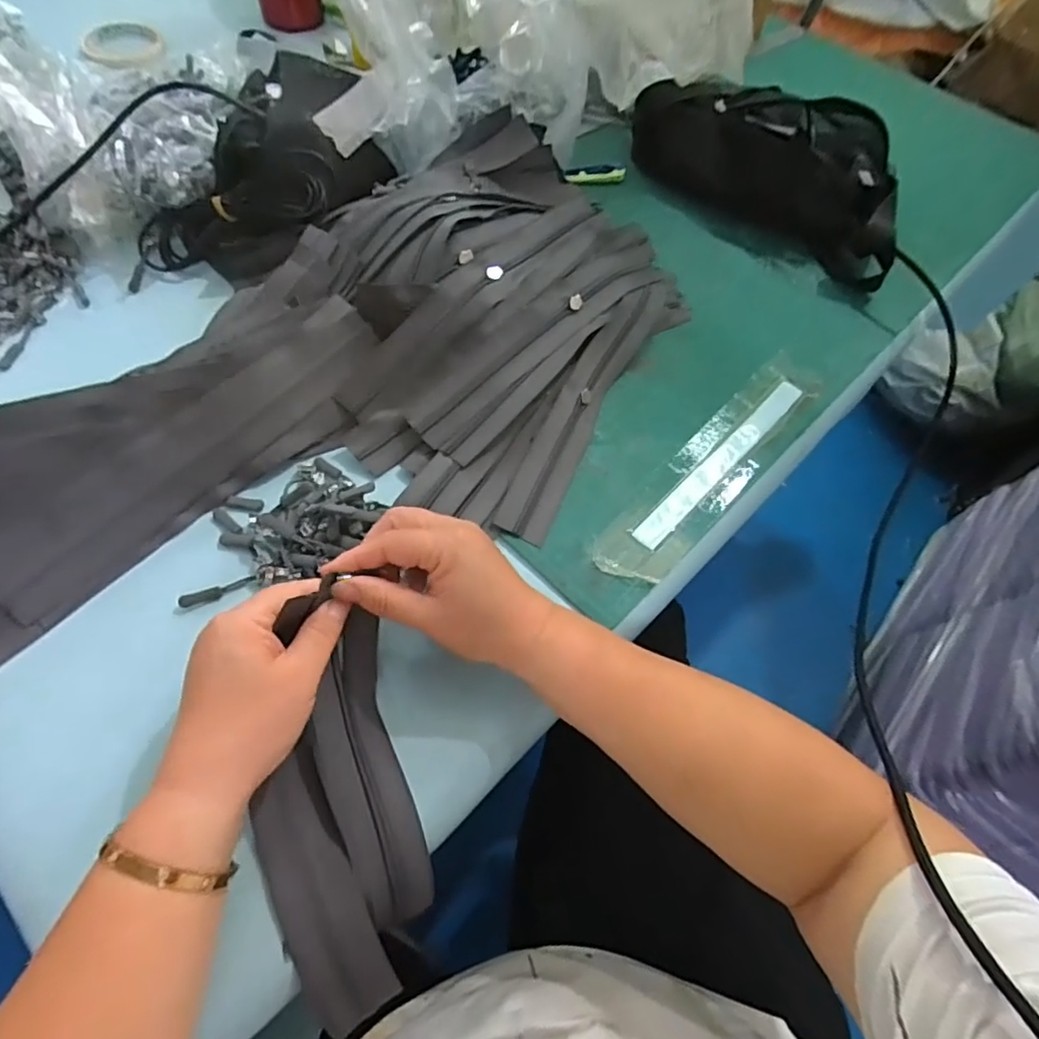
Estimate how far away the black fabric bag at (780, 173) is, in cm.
60.7
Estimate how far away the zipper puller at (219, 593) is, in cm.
38.2
